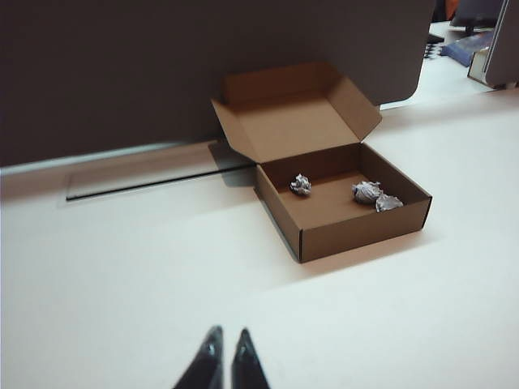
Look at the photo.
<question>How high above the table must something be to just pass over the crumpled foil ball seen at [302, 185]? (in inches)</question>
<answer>1.0 inches</answer>
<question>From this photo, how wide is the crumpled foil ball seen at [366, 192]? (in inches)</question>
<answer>1.8 inches</answer>
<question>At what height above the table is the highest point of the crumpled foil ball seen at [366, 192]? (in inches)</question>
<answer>1.1 inches</answer>
